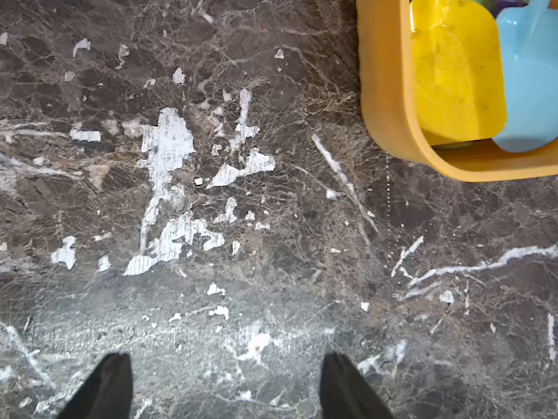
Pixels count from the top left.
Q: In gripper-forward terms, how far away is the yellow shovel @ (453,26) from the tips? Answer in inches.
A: 7.4
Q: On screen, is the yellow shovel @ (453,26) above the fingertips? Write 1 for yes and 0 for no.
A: 1
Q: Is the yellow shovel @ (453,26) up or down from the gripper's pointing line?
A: up
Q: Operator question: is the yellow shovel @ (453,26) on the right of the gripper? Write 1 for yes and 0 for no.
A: 1
